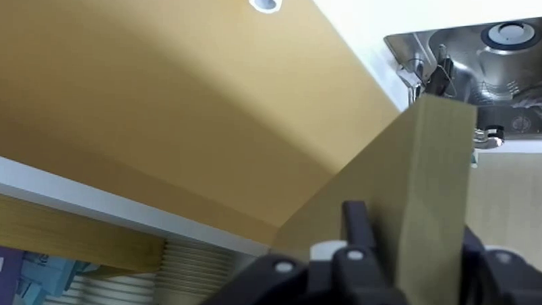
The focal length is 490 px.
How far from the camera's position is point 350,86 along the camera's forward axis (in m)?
1.38

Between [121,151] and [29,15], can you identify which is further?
[121,151]

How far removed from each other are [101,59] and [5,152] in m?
0.18

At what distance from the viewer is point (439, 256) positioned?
0.14 m

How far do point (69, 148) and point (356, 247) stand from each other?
2.003 feet

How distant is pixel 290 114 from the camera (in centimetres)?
111.9

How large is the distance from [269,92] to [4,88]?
540 mm

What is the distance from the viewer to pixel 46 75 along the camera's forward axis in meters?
0.65

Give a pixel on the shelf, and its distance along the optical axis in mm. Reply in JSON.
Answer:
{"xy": [13, 217], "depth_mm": 365}

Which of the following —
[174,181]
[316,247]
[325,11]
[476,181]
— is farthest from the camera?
[476,181]

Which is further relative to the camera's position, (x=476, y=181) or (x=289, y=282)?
(x=476, y=181)

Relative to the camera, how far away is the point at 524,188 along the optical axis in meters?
1.95

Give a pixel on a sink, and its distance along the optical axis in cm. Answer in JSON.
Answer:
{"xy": [526, 65], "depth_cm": 173.0}

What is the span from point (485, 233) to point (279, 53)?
135.7 cm

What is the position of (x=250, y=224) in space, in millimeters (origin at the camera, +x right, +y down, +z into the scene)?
(-40, 144, 989)

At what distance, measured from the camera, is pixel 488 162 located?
81.04 inches

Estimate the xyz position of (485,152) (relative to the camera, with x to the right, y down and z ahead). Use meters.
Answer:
(0.928, -0.003, 2.081)

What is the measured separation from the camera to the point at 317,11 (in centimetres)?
122.0

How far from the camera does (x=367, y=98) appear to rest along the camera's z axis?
1.49 metres
